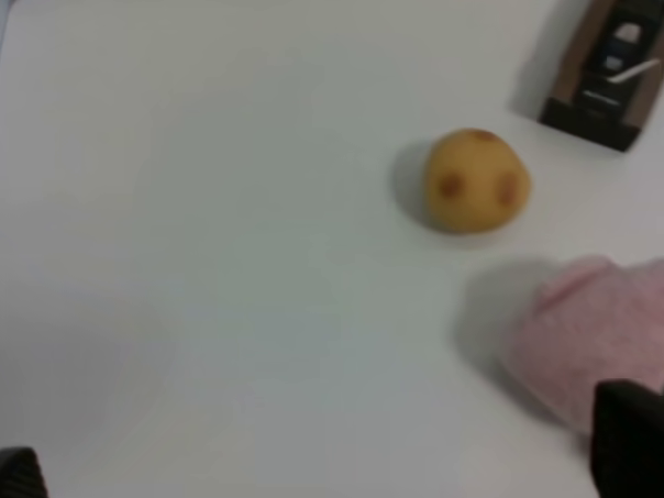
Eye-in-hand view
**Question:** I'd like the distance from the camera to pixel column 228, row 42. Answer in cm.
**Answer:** 56 cm

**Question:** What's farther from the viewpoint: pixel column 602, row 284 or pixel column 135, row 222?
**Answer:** pixel column 135, row 222

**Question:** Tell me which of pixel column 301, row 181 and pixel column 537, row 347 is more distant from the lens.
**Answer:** pixel column 301, row 181

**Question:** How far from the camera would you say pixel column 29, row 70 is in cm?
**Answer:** 57 cm

